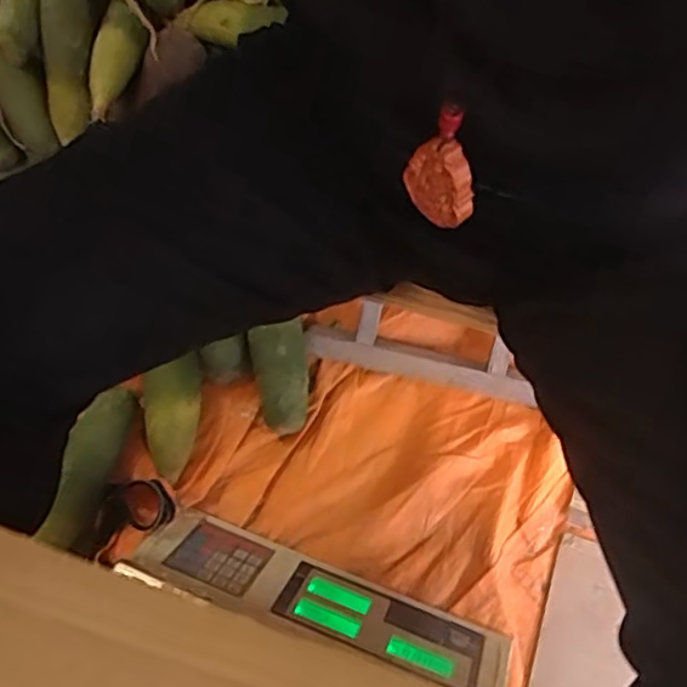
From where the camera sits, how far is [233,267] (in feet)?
1.448

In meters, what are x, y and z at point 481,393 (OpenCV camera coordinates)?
(0.146, 0.053, 0.743)

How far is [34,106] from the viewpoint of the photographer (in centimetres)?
84.0

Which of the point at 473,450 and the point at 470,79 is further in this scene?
the point at 473,450

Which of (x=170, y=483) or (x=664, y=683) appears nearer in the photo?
(x=664, y=683)

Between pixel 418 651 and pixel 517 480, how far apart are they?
199 mm

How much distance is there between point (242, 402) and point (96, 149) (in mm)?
351

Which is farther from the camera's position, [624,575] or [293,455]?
[293,455]

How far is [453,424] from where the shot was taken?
72.5cm

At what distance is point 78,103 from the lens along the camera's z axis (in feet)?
2.764

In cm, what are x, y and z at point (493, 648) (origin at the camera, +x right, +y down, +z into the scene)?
(13.1, 26.5, 61.0)

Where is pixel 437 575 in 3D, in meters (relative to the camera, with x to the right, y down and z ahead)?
(0.089, 0.219, 0.663)

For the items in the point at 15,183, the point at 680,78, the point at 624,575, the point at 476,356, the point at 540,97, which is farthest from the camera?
the point at 476,356

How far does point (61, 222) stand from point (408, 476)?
408 millimetres

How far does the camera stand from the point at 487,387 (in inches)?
29.11

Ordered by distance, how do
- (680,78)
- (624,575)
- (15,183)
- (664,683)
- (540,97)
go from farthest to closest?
1. (15,183)
2. (624,575)
3. (664,683)
4. (540,97)
5. (680,78)

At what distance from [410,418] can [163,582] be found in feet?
0.959

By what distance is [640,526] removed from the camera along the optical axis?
1.167 feet

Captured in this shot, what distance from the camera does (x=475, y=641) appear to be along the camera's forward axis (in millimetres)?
612

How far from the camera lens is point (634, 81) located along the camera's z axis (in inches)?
9.31

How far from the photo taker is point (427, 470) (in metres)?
0.697

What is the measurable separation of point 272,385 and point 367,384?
10.3cm
